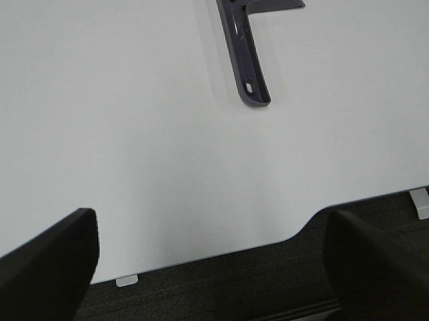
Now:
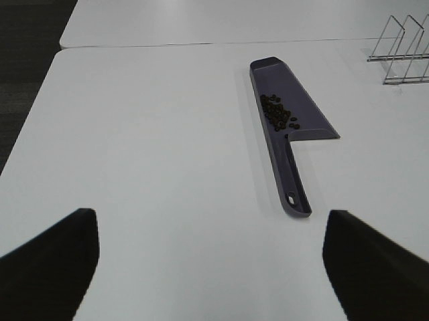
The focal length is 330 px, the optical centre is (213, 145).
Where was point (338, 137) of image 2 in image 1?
[303, 5]
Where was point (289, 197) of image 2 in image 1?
[247, 85]
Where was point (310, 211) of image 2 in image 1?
[268, 100]
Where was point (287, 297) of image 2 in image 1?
[245, 189]
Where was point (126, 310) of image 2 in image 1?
hidden
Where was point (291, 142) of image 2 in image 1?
[249, 16]
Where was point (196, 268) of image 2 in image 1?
[150, 171]
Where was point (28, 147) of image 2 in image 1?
out of view
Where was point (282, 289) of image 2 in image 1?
[240, 183]
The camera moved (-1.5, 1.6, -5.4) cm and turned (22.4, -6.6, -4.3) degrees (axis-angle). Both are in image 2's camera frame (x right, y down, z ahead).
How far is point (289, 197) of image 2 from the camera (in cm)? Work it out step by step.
In image 1: (247, 85)
Lens distortion: small
Without the rotation = (247, 85) rotated by (-22.4, 6.6, 4.3) degrees = (287, 220)
Disparity in y = 220 - 197 = 23 px
Pixels from centre = 220 - 145 = 75 px
Depth = (focal length · move down - pixels from centre · move ahead) / disparity = (330 · 1.6 - 75 · (-5.4)) / 23 = (528 - (-405)) / 23 = 933 / 23 = 40.6 cm
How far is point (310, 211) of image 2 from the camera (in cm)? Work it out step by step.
In image 1: (268, 100)
Lens distortion: small
Without the rotation = (268, 100) rotated by (-22.4, 6.6, 4.3) degrees = (309, 238)
Disparity in y = 238 - 211 = 27 px
Pixels from centre = 238 - 145 = 93 px
Depth = (focal length · move down - pixels from centre · move ahead) / disparity = (330 · 1.6 - 93 · (-5.4)) / 27 = (528 - (-502.2)) / 27 = 1030.2 / 27 = 38.2 cm
